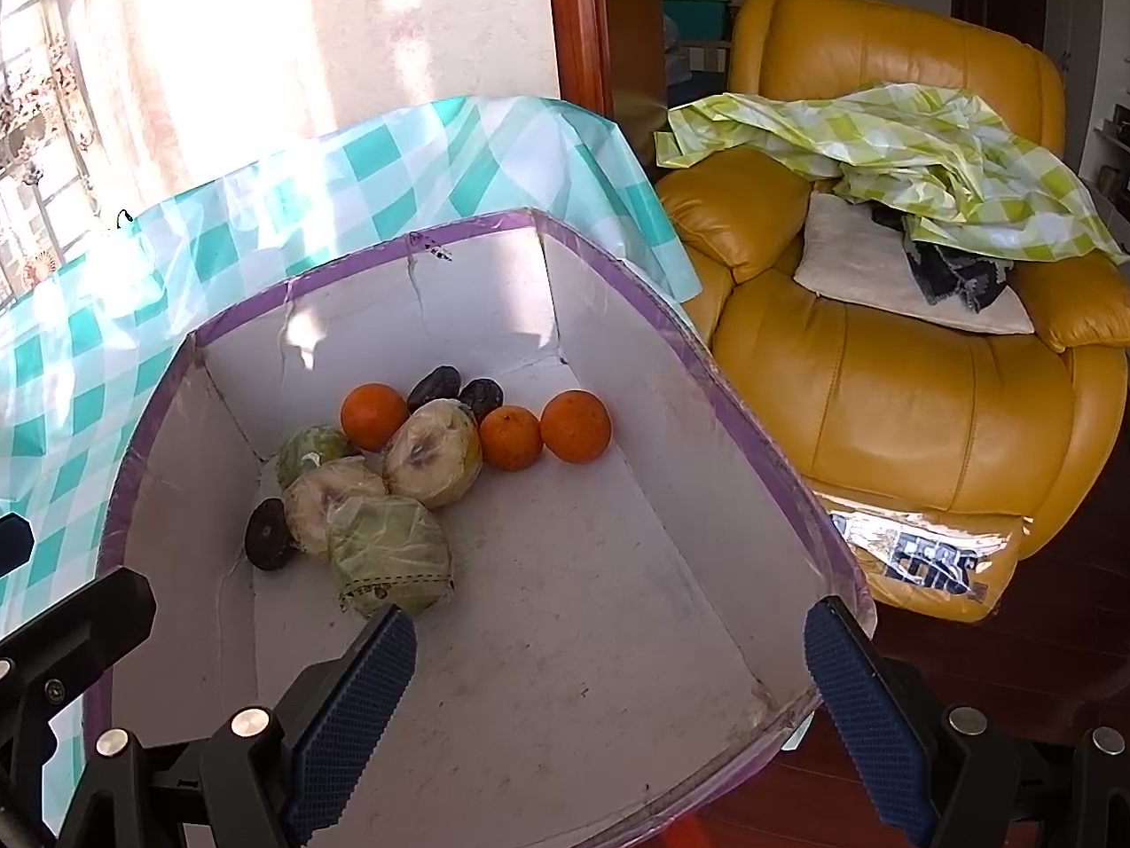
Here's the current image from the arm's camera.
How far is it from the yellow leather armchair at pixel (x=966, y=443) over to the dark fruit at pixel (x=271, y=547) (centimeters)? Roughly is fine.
83
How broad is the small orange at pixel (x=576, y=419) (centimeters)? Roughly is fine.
4
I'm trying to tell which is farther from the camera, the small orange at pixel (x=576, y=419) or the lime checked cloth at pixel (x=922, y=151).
lime checked cloth
